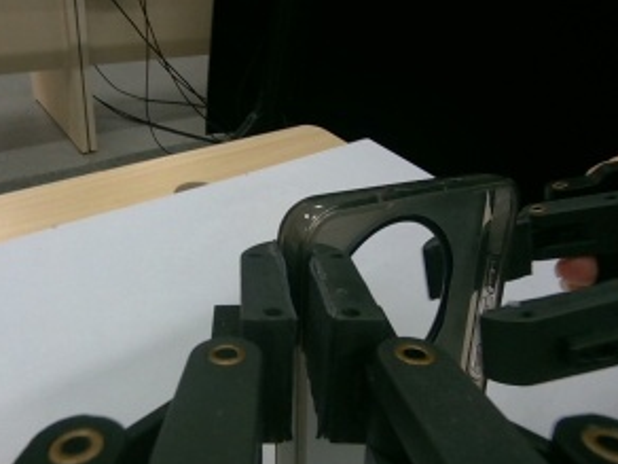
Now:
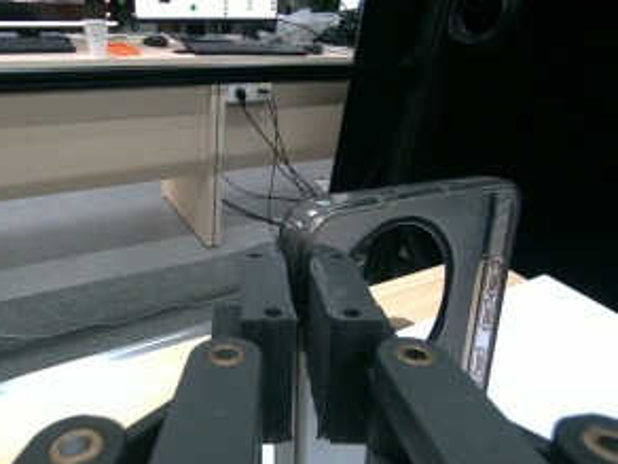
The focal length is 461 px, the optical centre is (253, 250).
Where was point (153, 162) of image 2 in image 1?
[1, 50]
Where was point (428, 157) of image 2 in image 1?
[304, 46]
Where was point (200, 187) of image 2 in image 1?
[67, 84]
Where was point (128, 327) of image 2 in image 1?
out of view
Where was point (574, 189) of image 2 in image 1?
[435, 74]
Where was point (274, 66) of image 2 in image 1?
out of view
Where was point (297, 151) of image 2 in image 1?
[171, 44]
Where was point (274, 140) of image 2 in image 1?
[144, 29]
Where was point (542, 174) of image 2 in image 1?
[408, 59]
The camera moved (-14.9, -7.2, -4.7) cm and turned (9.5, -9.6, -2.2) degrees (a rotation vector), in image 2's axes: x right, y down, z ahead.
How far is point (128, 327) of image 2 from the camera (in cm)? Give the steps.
In image 1: out of view, so can't triangulate
Depth ≈ 149.7 cm
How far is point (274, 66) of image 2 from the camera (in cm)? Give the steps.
In image 1: out of view, so can't triangulate
Depth ≈ 119.6 cm
